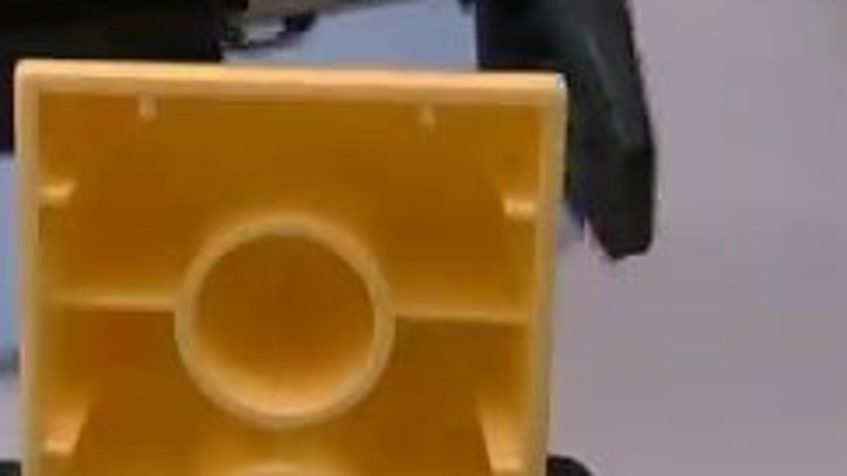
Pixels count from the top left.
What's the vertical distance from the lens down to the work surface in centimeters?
35.4

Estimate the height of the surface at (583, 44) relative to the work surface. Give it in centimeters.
28.0

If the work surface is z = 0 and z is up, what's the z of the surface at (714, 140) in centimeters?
0.0

